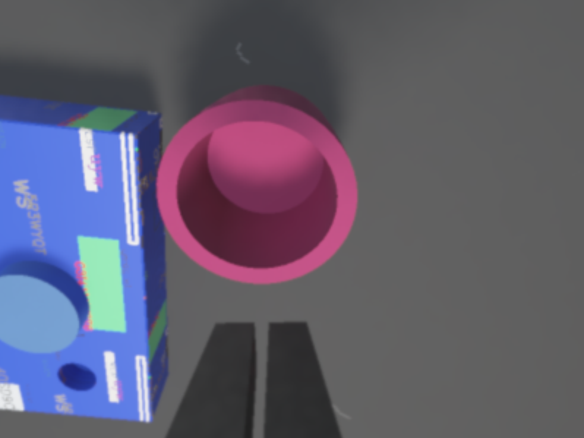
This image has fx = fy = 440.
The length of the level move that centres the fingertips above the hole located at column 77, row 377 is 9.7 centimeters.
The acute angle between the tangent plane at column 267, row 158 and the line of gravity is 90 deg.
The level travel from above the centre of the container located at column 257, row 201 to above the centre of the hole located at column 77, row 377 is 9.9 centimeters.
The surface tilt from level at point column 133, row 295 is 0 deg.
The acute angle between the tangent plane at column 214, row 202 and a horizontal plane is 84 deg.
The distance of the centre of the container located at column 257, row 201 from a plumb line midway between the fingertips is 0.9 centimeters.
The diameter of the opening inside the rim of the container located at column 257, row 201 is 4.1 centimeters.
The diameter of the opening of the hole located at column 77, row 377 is 1.4 centimeters.
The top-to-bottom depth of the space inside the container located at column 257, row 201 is 3.0 centimeters.
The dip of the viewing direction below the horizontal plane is 63 deg.
